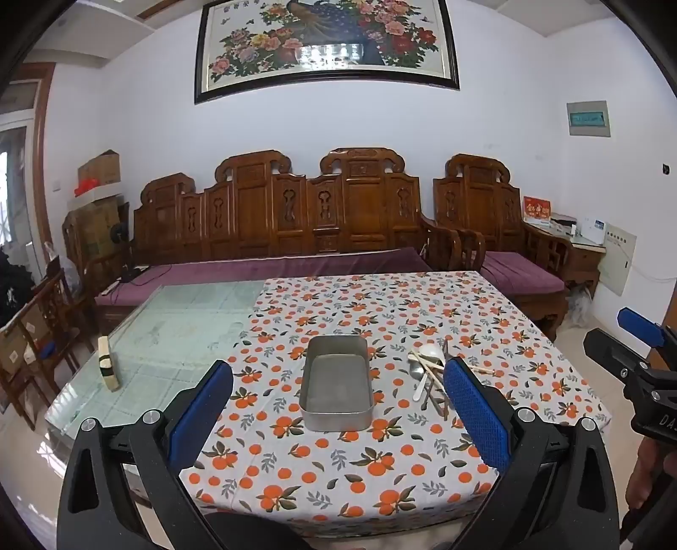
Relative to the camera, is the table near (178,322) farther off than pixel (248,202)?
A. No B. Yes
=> A.
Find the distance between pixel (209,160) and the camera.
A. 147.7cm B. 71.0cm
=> A.
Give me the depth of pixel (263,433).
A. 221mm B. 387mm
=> B.
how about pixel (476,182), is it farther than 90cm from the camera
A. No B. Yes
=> B.
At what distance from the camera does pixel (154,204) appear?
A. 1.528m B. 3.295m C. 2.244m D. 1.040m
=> A.
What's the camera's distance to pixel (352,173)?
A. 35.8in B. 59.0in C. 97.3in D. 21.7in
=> B.
